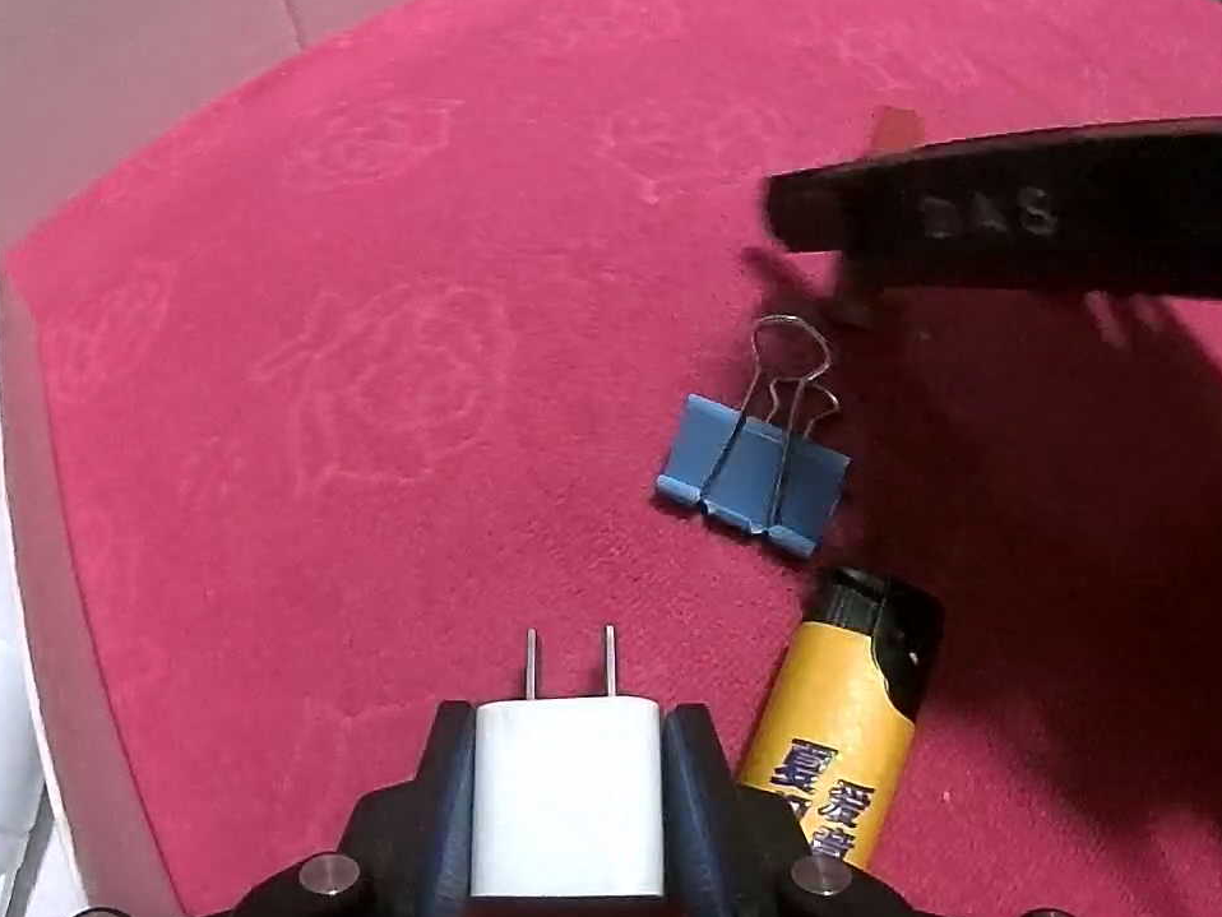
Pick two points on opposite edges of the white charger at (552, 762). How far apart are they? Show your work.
Actual size ≈ 2.6 cm
Edge pixels: (475, 762), (660, 762)
Apparent size = 660 - 475 = 185 px
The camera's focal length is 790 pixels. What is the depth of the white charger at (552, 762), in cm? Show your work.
Distance from the camera = focal length · actual size / apparent size = 790 · 2.6 / 185 = 11.1 cm
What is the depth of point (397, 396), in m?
0.17
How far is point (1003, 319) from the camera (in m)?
0.17
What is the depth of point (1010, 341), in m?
0.16
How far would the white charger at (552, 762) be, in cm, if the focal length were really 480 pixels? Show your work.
Distance from the camera = focal length · actual size / apparent size = 480 · 2.6 / 185 = 6.7 cm
